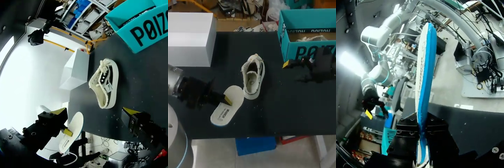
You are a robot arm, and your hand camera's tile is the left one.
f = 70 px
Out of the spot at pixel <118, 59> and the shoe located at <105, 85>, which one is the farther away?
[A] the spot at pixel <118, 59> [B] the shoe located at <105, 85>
A
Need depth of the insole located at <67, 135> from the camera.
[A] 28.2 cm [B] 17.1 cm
A
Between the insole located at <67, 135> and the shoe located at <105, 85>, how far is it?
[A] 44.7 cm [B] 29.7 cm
B
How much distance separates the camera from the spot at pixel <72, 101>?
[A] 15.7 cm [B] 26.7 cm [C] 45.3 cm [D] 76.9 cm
D
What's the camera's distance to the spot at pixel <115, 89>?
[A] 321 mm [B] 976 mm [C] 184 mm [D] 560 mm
A
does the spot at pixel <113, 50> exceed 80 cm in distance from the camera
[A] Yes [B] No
B
